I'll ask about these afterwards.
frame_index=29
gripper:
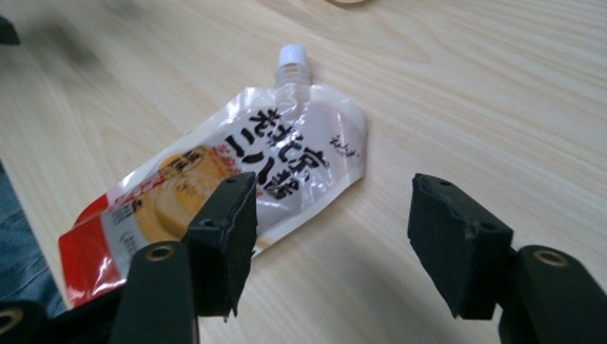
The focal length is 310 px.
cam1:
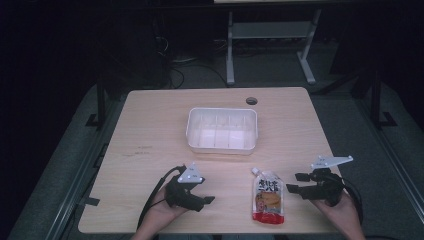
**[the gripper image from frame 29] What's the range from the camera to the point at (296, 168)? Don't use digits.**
sixteen centimetres

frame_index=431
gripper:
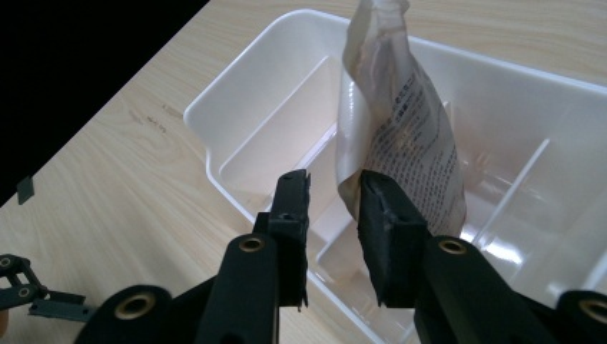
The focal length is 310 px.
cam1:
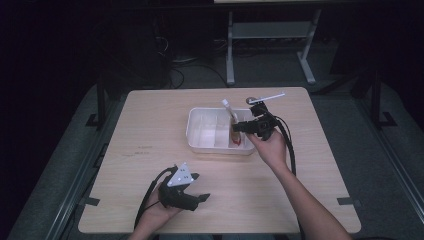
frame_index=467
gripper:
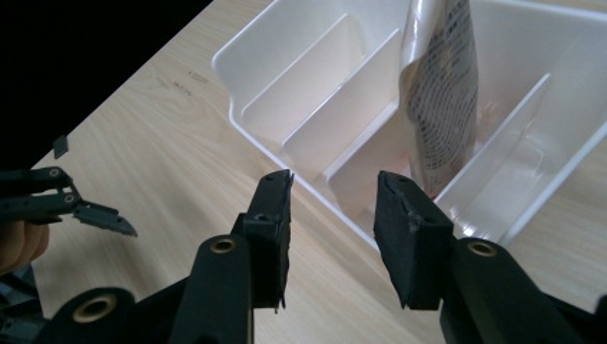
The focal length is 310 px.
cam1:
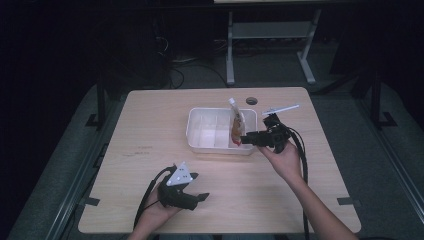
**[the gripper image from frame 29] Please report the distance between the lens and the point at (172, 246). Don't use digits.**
seven centimetres

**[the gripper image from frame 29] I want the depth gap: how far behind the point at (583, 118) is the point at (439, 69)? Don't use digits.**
three centimetres

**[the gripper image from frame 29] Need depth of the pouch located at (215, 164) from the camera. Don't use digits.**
seventeen centimetres

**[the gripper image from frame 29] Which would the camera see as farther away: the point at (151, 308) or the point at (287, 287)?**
the point at (287, 287)

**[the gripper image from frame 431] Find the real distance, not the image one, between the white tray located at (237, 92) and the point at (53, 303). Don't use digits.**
eighteen centimetres

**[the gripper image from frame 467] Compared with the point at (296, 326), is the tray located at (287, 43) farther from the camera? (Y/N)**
Y

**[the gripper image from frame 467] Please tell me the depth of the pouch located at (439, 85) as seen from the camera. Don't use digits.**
fourteen centimetres

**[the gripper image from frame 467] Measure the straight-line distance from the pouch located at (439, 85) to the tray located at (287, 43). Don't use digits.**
seventeen centimetres

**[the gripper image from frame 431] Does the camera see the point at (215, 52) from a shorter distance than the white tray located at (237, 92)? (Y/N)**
N

